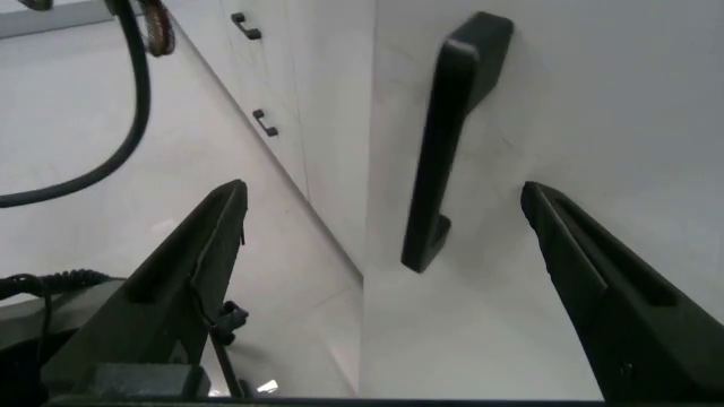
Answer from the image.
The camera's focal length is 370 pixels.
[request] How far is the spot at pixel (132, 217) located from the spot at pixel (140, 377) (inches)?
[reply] 41.2 inches
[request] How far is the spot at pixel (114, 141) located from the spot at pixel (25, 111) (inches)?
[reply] 15.7 inches
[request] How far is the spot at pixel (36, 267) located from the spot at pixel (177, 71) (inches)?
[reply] 33.7 inches
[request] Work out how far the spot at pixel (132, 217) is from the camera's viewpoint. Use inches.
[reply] 37.6 inches
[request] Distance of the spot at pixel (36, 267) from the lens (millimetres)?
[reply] 865 millimetres
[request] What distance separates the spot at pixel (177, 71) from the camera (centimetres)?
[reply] 142.3 centimetres
